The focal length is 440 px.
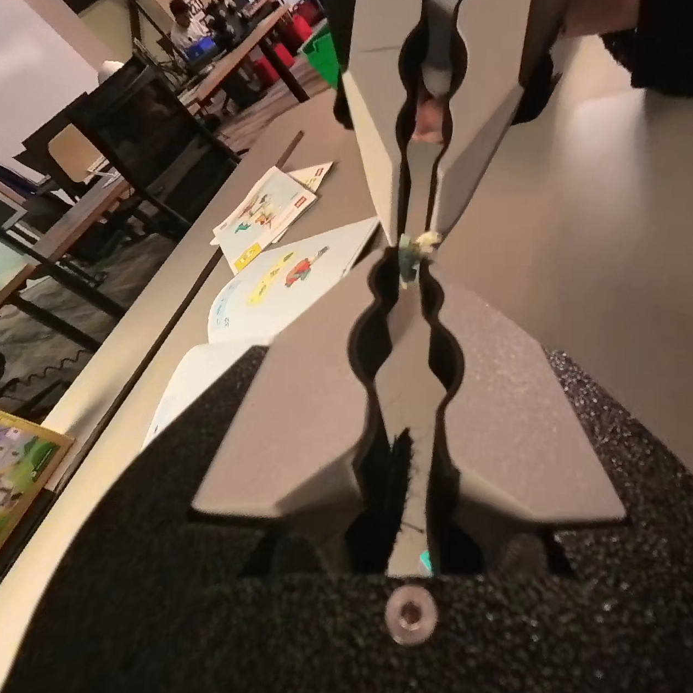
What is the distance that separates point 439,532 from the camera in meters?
0.196

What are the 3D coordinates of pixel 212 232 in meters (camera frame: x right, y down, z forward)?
(-0.179, -0.163, 0.636)

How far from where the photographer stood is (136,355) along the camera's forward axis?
546 millimetres

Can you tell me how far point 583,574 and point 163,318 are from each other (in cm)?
57.0

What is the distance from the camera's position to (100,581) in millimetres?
64

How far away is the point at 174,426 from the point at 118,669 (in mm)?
37

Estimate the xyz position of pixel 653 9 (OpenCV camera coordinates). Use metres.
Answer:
(0.161, -0.177, 0.196)

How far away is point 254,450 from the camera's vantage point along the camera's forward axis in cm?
7.8

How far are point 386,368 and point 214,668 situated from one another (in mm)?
231

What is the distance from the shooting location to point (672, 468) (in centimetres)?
6.6

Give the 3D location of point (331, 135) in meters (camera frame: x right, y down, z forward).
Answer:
(-0.015, -0.293, 0.595)

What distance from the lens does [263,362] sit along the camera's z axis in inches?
3.76

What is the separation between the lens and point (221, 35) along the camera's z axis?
308.0 cm

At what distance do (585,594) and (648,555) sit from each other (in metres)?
0.014

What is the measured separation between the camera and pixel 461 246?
0.296 metres

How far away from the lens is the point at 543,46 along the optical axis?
13.6 cm

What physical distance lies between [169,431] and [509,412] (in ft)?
0.196
